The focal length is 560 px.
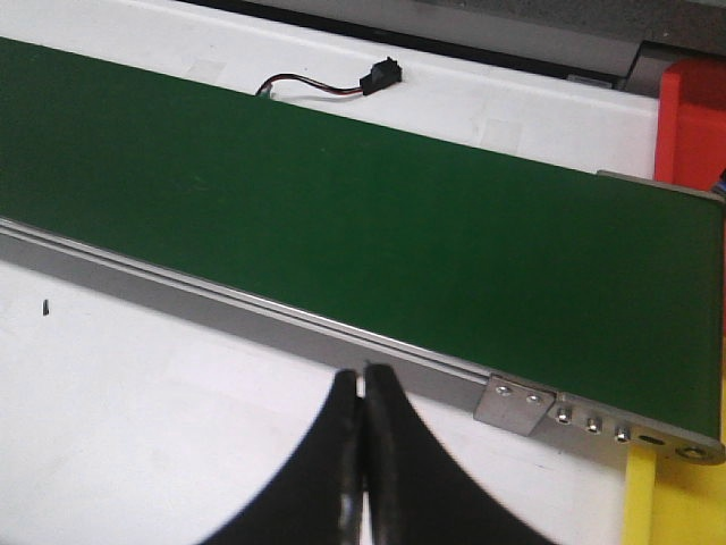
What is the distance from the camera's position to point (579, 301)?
1.009ft

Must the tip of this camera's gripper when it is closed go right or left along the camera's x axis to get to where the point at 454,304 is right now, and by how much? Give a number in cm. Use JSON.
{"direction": "right", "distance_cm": 5.0}

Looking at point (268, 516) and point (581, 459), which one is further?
point (581, 459)

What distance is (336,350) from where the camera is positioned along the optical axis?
1.216ft

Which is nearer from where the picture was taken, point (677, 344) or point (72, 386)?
point (677, 344)

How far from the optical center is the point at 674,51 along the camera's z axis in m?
0.455

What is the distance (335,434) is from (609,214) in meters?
0.301

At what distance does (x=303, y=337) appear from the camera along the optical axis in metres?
0.376

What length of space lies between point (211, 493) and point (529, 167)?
27.6cm

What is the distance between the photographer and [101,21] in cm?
57.3

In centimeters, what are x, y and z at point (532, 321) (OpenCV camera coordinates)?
(9.3, 3.4, 30.2)

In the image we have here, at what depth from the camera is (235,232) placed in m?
0.339

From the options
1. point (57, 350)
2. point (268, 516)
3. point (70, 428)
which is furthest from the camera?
point (57, 350)

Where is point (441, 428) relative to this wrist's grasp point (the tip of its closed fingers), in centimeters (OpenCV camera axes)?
(4.7, 7.1, 22.4)

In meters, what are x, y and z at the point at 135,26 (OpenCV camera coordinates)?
(-0.225, -0.234, 0.566)

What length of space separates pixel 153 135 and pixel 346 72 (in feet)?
0.683

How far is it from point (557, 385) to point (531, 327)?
0.033 metres

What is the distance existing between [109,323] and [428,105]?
31.1 cm

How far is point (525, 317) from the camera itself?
30.3cm

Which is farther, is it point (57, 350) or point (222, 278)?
point (57, 350)

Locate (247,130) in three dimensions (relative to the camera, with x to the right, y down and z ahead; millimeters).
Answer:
(-76, -89, 384)

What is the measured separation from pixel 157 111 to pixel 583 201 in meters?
0.293

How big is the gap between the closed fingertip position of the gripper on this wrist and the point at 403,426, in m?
0.030

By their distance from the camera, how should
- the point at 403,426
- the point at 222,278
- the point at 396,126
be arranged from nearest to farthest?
the point at 403,426 → the point at 222,278 → the point at 396,126

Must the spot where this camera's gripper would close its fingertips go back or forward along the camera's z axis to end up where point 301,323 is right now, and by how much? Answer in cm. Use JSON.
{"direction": "forward", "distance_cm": 20.0}

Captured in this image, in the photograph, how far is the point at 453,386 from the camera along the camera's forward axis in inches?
13.99

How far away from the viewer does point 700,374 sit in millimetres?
283
